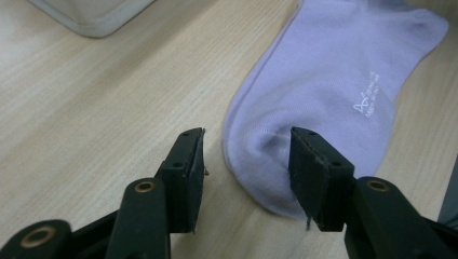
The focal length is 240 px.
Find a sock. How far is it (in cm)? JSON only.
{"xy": [325, 80], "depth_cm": 11.7}
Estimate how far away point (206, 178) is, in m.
0.114
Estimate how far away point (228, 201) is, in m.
0.111
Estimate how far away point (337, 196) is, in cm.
6.8
